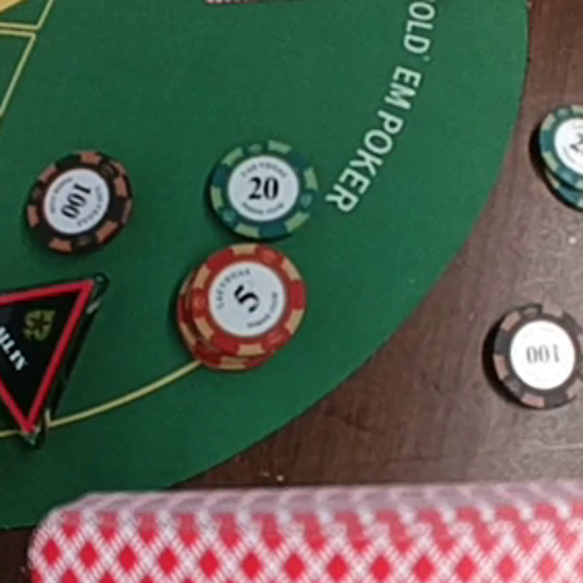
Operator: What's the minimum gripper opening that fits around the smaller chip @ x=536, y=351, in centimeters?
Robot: Somewhere near 3.9 cm.
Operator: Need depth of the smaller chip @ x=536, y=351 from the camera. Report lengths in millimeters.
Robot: Maybe 255 mm.
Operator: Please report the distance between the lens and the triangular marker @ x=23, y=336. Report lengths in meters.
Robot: 0.236 m from the camera.
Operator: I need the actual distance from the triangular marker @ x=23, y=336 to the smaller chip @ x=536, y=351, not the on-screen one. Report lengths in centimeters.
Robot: Around 19.1 cm.
